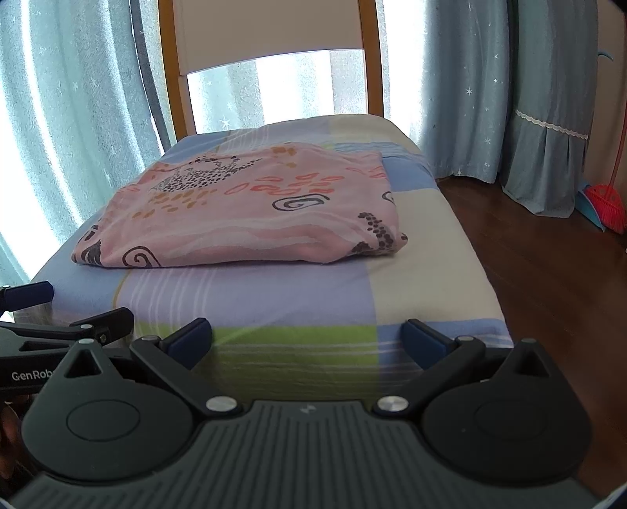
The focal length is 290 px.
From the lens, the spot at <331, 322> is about 13.1 cm away.
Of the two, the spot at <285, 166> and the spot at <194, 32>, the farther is the spot at <194, 32>.
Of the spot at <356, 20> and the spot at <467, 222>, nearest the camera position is the spot at <356, 20>.
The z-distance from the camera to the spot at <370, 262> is 15.6 cm.
